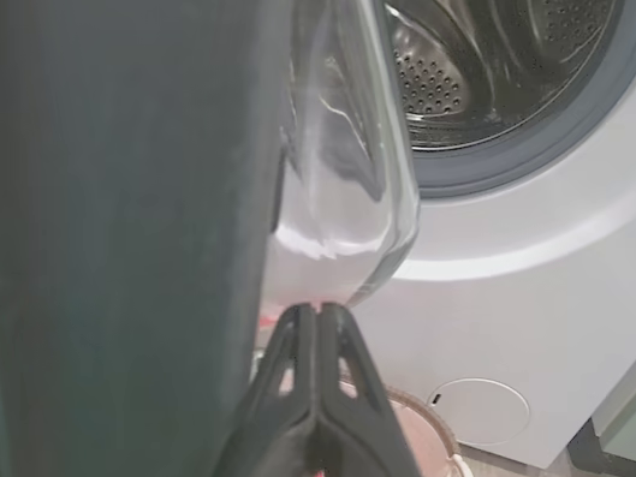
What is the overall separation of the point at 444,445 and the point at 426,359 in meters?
0.108

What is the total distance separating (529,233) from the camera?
0.536 m

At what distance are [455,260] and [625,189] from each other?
0.530ft

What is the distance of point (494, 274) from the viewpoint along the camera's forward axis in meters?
0.549

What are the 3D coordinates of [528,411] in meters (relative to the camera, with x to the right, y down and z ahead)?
(0.230, 0.191, 0.642)

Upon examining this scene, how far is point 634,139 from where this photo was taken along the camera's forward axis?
467 mm

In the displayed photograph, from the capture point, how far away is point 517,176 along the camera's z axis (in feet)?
1.672

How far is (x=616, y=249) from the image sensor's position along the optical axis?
1.654ft

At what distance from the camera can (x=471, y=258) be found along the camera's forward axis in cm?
56.4

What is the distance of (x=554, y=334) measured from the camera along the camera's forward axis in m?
0.573

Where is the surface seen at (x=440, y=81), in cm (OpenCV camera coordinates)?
(17.7, -22.8, 86.1)

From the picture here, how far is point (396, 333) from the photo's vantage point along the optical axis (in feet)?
2.028

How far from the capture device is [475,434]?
684 millimetres

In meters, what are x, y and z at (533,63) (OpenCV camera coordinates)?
(0.294, -0.240, 0.810)
